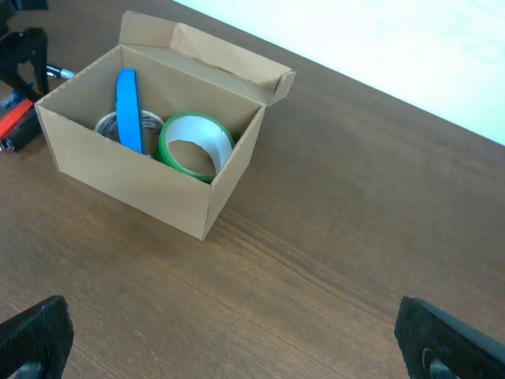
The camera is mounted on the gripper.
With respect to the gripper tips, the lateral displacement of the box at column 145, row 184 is 9 centimetres to the left.
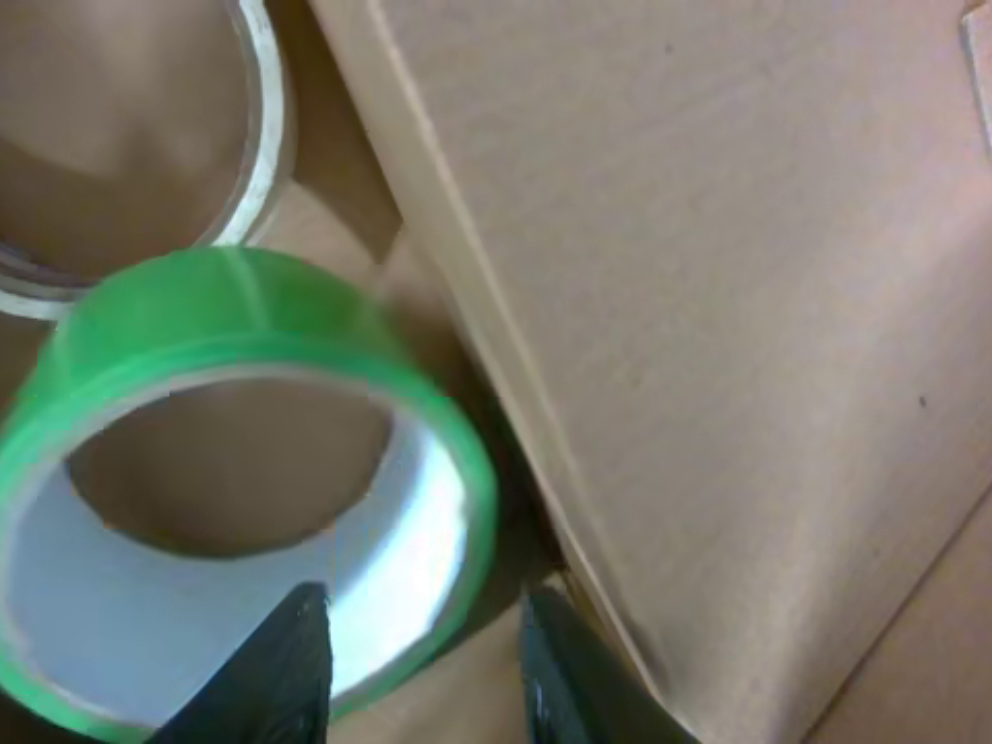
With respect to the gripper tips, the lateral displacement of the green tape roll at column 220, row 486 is 5 centimetres to the left.
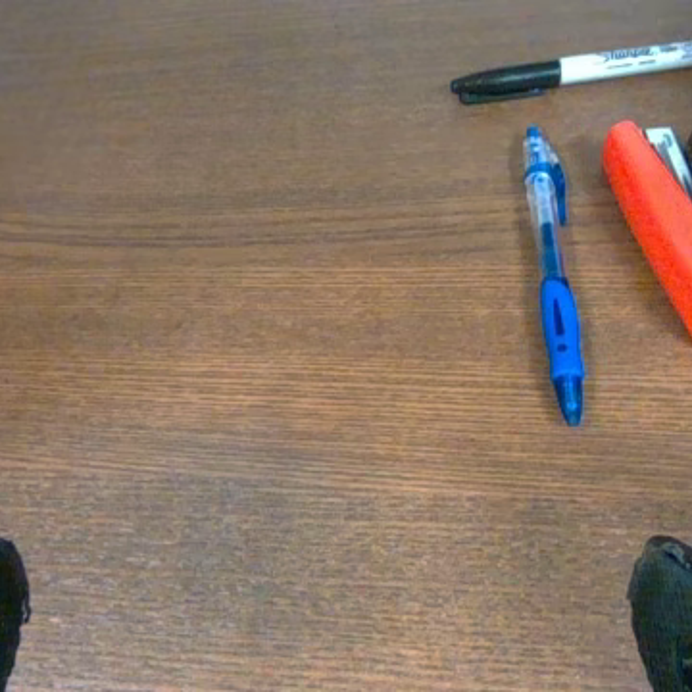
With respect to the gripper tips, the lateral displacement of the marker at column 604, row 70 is 13 centimetres to the right.
